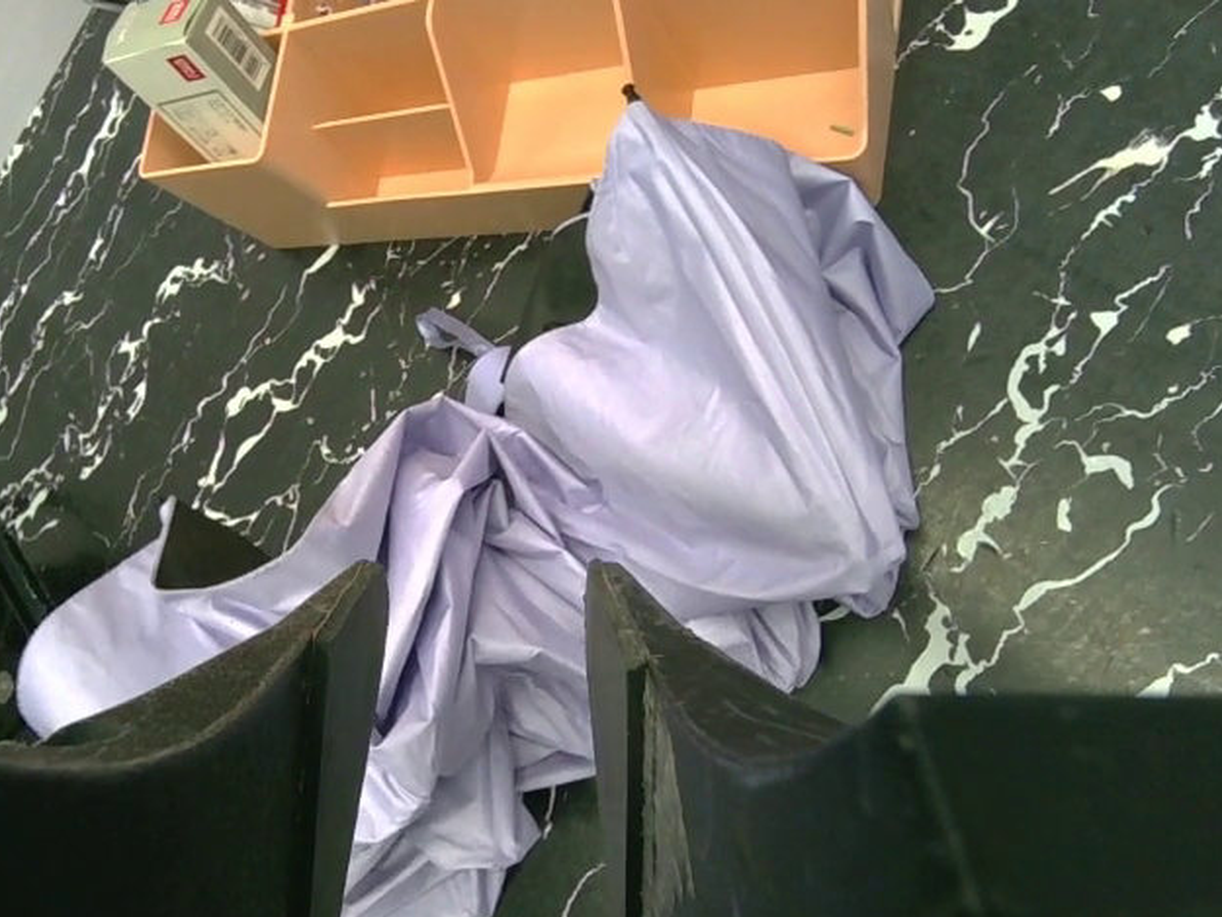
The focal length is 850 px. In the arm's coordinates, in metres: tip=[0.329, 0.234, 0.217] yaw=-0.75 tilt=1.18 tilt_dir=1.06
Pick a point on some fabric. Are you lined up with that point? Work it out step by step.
Fabric: at (693, 458)
Spot straight below the gripper: (758, 632)
Offset right in the picture ≈ 0.006 m (measured parallel to the ground, though from here the point appears left of the landing spot)
Offset up in the picture ≈ 0.046 m
Picture right, in the arm's axes = (cos(yaw), sin(yaw)) = (cos(-0.75), sin(-0.75)) = (0.732, -0.682)
Picture up, in the arm's axes = (-sin(yaw), cos(yaw)) = (0.682, 0.732)
Move = offset right * picture right + offset up * picture up = 0.006 * (0.732, -0.682) + 0.046 * (0.682, 0.732) = (0.036, 0.030) m
Goal = tip + move = (0.329, 0.234) + (0.036, 0.030) = (0.365, 0.264) m
Distance to move = sqrt(0.036^2 + 0.030^2) = 0.047 m
Lined up (within 0.02 m)? 0.047 >= 0.02, so no
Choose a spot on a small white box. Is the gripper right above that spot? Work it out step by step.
Small white box: at (186, 53)
Spot straight below the gripper: (758, 632)
Offset right in the picture ≈ -0.182 m
Offset up in the picture ≈ 0.234 m
Picture right, in the arm's axes = (cos(yaw), sin(yaw)) = (cos(-0.75), sin(-0.75)) = (0.732, -0.682)
Picture up, in the arm's axes = (-sin(yaw), cos(yaw)) = (0.682, 0.732)
Move = offset right * picture right + offset up * picture up = -0.182 * (0.732, -0.682) + 0.234 * (0.682, 0.732) = (0.026, 0.295) m
Goal = tip + move = (0.329, 0.234) + (0.026, 0.295) = (0.355, 0.529) m
Distance to move = sqrt(0.026^2 + 0.295^2) = 0.296 m
Lined up (within 0.02 m)? 0.296 >= 0.02, so no
